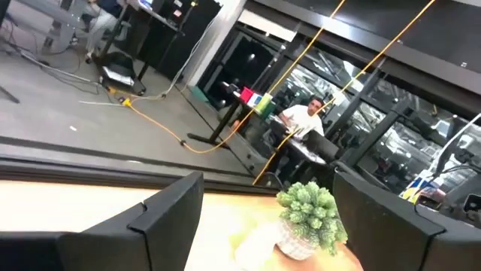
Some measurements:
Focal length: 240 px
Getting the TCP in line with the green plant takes 11.0 cm to the right and 21.0 cm down.
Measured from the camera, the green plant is 44.9 cm away.
